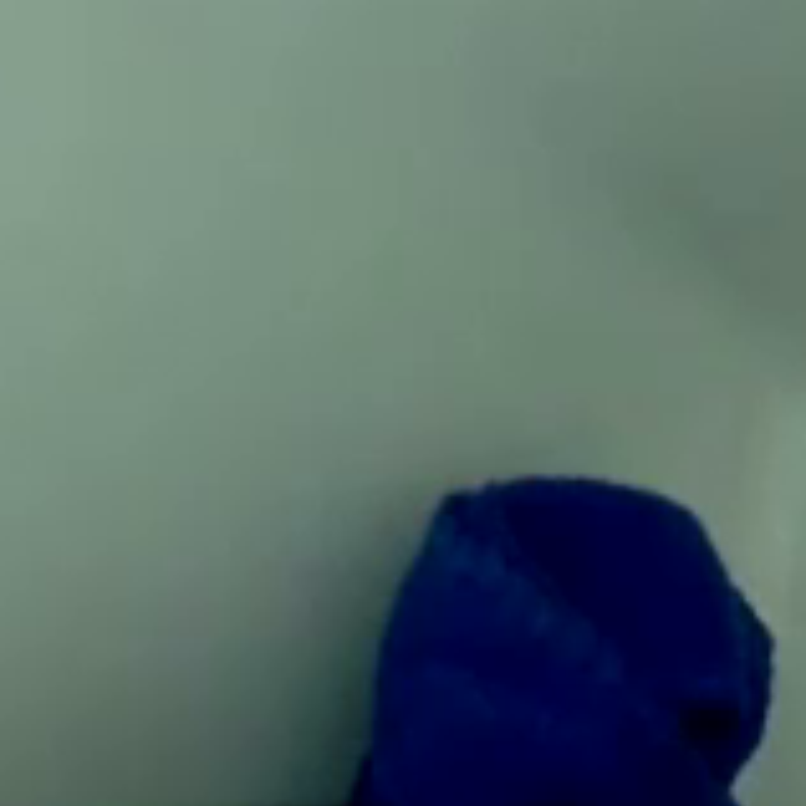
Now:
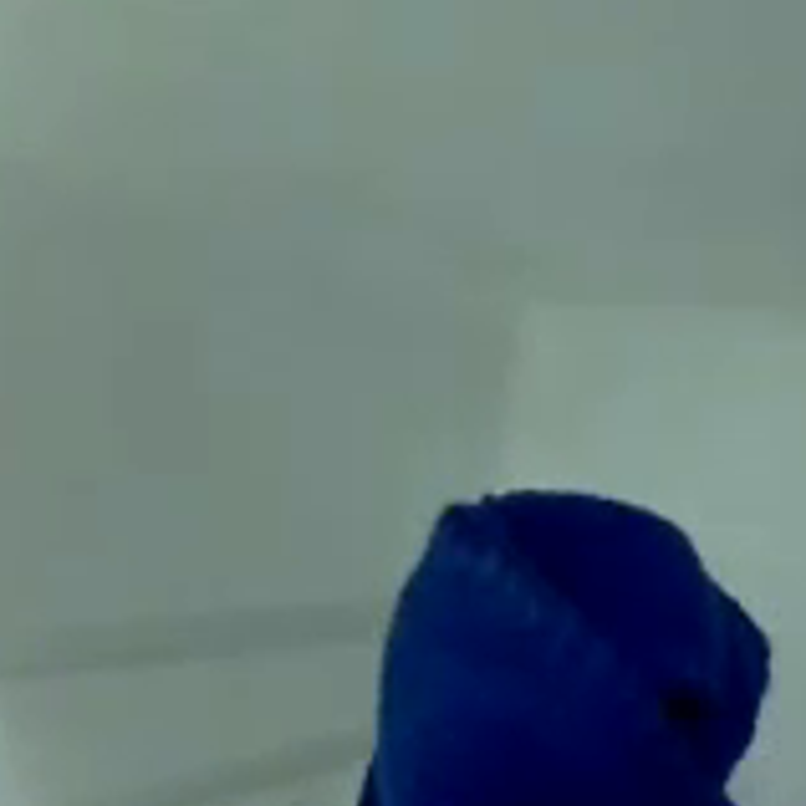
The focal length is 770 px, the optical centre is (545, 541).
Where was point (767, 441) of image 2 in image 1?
out of view
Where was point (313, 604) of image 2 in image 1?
hidden
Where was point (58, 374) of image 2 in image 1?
[157, 338]
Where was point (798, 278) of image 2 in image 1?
out of view
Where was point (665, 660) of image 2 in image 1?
on the gripper
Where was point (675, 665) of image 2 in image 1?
on the gripper
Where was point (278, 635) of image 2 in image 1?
out of view
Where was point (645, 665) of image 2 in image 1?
on the gripper
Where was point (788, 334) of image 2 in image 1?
out of view
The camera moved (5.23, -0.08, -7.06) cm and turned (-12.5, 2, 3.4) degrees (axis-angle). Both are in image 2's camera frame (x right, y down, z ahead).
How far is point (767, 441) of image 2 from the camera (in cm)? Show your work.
In image 1: out of view, so can't triangulate
Depth ≈ 20.2 cm
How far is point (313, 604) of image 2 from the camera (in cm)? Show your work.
In image 1: hidden, so can't triangulate
Depth ≈ 20.1 cm
